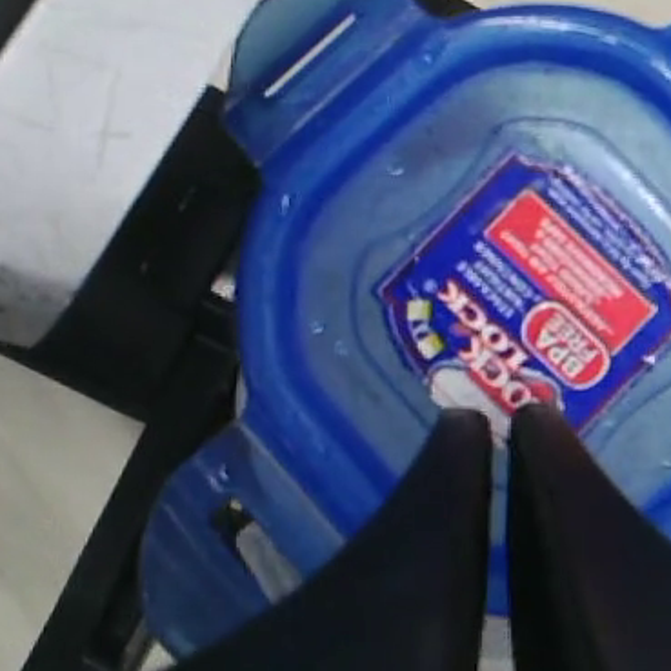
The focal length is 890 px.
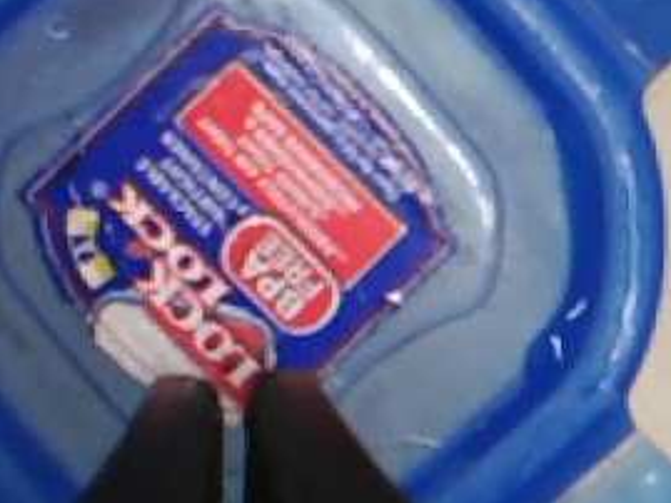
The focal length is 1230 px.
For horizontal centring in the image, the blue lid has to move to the right.
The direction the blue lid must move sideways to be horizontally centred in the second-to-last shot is left.
